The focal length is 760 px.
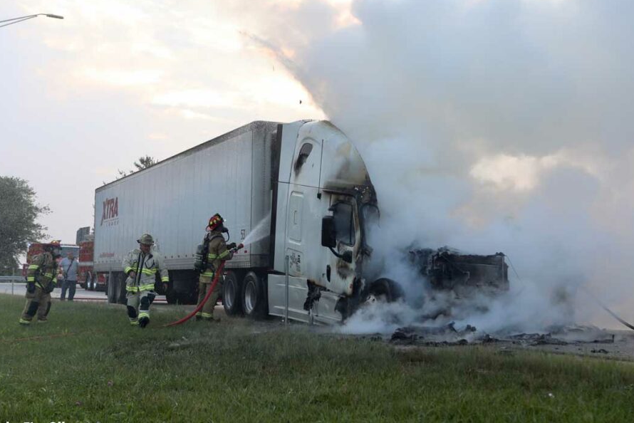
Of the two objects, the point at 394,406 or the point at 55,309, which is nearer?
the point at 394,406

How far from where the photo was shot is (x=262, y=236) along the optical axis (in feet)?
52.7

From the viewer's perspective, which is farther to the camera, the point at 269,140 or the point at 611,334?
the point at 269,140

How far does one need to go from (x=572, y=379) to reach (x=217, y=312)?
13697 millimetres

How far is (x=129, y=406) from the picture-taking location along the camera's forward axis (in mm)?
6550

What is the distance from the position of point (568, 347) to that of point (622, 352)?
70 cm

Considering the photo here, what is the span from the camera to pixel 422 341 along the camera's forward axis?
10.8 metres

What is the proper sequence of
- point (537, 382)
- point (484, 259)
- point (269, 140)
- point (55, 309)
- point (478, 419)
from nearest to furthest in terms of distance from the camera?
point (478, 419) < point (537, 382) < point (484, 259) < point (269, 140) < point (55, 309)

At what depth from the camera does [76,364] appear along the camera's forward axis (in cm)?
925

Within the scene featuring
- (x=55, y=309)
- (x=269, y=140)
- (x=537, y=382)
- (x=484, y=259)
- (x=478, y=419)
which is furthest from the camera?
(x=55, y=309)

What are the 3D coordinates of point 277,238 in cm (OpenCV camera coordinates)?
(-81, 56, 1557)

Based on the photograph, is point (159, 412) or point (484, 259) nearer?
point (159, 412)

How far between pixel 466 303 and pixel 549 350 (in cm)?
217

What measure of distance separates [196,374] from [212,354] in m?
1.51

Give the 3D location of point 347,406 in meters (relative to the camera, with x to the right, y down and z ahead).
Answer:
(0.26, 1.62, 6.34)

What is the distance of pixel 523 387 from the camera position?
6864 mm

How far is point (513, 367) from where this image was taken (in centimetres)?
781

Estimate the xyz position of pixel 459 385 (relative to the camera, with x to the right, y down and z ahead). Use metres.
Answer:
(1.29, 1.59, 6.92)

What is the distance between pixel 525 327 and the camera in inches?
473

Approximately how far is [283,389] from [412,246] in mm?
5916

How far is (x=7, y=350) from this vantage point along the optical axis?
11288mm

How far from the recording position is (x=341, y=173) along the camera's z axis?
43.9ft

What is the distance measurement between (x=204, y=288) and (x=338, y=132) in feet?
15.1
